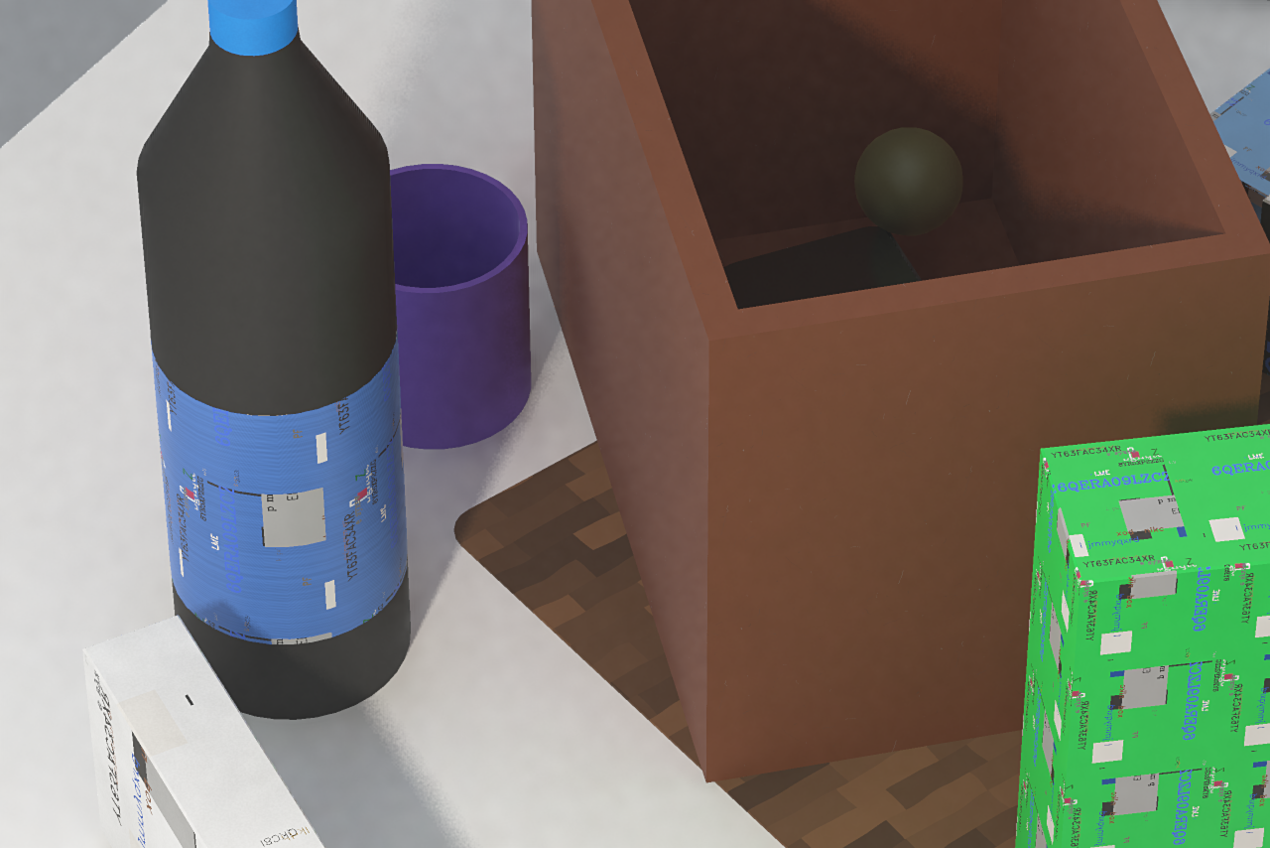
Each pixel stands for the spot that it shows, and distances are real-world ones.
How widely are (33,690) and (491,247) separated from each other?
26.1 cm

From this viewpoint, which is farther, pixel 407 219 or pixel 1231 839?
pixel 407 219

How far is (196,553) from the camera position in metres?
2.03

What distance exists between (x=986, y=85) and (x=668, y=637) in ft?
0.96

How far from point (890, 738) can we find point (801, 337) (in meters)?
0.21

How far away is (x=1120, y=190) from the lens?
2.07 m

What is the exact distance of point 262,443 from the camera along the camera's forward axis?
6.476 ft

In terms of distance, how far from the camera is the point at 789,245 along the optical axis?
225.5 centimetres

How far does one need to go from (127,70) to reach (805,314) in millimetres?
528

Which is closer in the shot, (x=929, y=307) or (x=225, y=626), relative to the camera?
(x=929, y=307)

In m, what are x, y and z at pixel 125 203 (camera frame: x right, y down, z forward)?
(-0.208, -0.090, 2.282)

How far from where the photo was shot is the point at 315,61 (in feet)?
6.28

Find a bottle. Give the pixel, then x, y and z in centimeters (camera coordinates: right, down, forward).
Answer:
(277, 370), at (-12.5, -1.9, 195.0)

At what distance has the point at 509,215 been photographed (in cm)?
216.5

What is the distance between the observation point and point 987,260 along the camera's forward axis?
2248mm

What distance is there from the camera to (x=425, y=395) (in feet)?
7.07

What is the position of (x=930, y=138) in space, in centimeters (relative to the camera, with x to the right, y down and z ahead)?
(11.6, -11.2, 219.2)

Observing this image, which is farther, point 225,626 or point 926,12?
point 926,12
